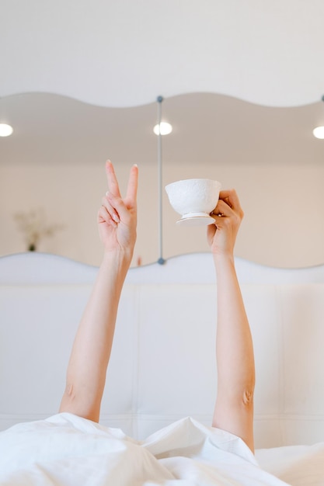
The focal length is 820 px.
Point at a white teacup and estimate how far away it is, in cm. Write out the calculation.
Position in the image: (194, 199)
Edge pixels: (168, 196), (216, 203)
Size in the image = √((216 − 168)² + (203 − 196)²) = 49 px
Real size ≈ 8.5 cm
Distance from the camera = focal length × real size ÷ size in the image = 820 × 8.5 ÷ 49 = 142.2 cm
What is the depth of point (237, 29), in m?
1.927
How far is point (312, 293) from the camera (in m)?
1.690
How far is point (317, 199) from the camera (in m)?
1.824
